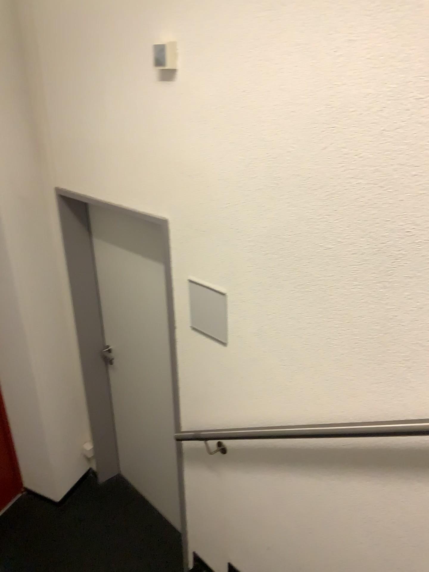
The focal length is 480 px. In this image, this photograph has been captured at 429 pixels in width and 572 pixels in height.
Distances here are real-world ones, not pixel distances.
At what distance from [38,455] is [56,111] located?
79.7 inches

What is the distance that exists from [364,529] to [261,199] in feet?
3.60

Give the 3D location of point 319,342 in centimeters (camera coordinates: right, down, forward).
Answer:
(32, 19, 144)

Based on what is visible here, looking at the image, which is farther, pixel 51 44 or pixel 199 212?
pixel 51 44

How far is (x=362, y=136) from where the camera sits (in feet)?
3.81

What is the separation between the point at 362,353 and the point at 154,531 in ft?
7.06

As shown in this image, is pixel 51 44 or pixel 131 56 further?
pixel 51 44

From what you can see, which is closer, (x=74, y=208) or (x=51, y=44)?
(x=51, y=44)

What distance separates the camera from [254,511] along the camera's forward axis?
6.35 ft

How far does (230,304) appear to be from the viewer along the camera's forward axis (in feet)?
5.54

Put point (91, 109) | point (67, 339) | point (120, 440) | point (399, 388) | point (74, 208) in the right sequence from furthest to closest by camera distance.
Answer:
point (120, 440) > point (67, 339) > point (74, 208) > point (91, 109) > point (399, 388)

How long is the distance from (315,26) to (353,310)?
738 millimetres

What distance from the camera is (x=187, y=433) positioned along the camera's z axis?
2145 millimetres

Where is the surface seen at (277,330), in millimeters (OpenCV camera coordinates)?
(208, 167, 1558)

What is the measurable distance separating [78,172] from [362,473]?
1.73 m

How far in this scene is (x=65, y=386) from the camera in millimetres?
2986

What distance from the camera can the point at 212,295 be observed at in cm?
174

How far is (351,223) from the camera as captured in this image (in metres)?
1.25

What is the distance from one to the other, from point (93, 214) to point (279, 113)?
1.43m

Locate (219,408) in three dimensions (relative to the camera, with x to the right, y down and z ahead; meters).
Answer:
(0.02, 0.52, 1.92)

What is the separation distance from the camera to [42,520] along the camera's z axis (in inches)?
117

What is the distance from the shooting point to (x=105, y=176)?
2.06 metres

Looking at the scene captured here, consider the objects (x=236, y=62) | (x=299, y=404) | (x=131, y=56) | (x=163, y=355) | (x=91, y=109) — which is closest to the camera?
(x=236, y=62)
